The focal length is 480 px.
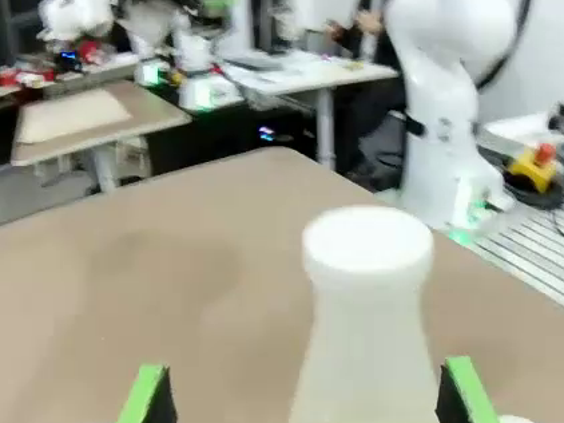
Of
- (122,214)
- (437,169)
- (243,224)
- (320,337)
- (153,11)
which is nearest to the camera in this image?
(320,337)

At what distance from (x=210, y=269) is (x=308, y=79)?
1470mm

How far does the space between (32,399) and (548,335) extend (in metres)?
0.431

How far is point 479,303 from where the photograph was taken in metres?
0.402

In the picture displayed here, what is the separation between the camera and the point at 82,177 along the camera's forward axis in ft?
11.343

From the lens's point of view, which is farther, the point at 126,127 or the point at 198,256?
the point at 126,127

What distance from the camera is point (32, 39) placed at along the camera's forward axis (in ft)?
12.122

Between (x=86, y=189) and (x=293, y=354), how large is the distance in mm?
3079

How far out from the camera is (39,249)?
58.2cm

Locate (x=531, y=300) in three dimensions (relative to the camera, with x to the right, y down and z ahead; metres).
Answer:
(0.226, 0.079, 0.394)

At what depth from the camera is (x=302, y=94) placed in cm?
206.8

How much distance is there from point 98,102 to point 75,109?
107mm

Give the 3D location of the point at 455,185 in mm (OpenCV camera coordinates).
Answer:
(275, -44, 738)

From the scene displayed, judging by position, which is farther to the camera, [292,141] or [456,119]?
[292,141]

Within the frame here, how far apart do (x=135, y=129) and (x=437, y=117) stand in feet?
3.559

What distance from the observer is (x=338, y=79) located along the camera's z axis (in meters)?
1.811

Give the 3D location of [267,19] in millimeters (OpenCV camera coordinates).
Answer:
(-156, -1926, 4603)

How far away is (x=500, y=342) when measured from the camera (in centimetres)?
35.3

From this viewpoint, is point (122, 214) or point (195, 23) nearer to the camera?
point (195, 23)

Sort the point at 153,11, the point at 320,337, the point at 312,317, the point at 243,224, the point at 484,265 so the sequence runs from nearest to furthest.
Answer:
1. the point at 320,337
2. the point at 312,317
3. the point at 484,265
4. the point at 153,11
5. the point at 243,224

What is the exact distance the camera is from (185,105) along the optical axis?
174.9 cm

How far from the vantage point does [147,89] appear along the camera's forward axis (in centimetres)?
224.3

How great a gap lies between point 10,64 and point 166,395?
4.441 meters
